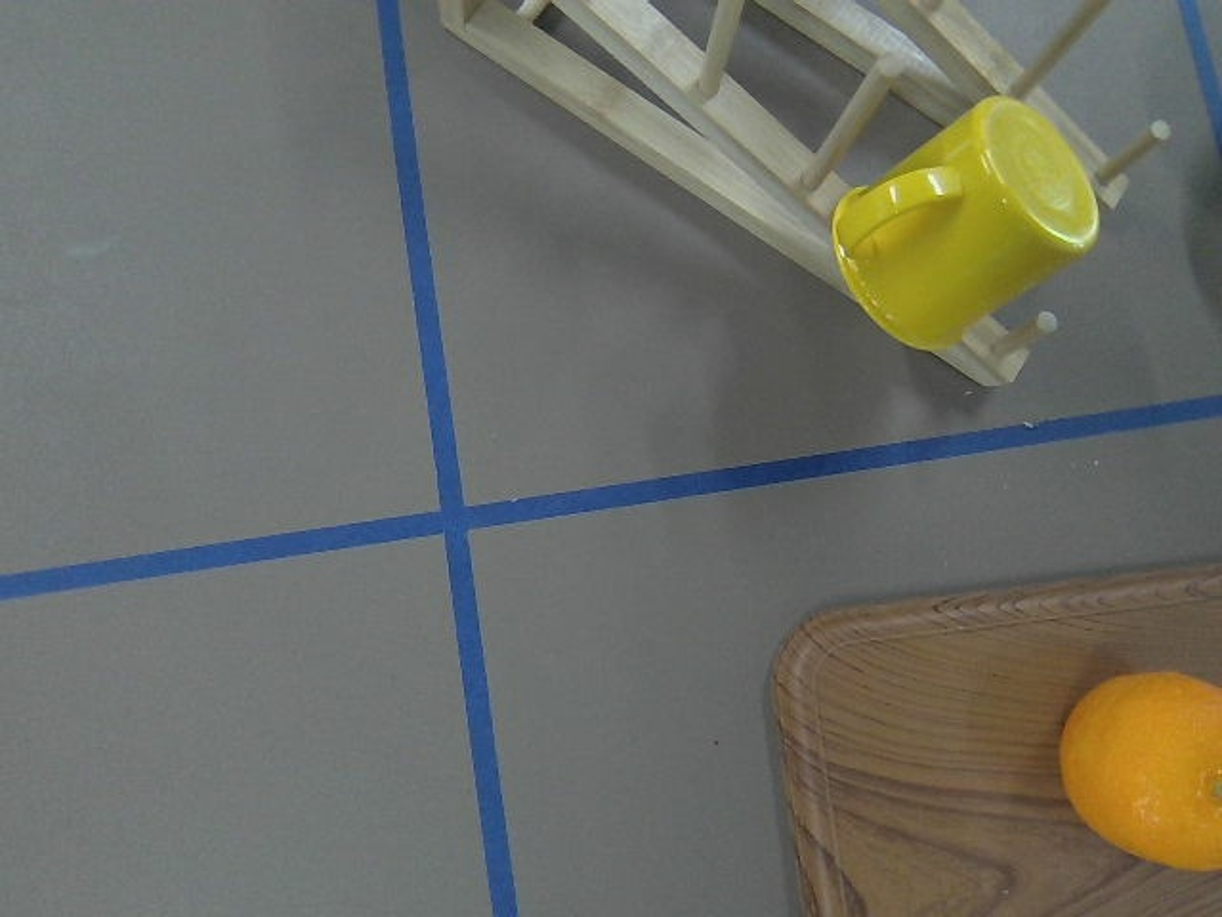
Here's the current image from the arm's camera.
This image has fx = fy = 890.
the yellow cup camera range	0.301m
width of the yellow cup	0.064m
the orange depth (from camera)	0.329m
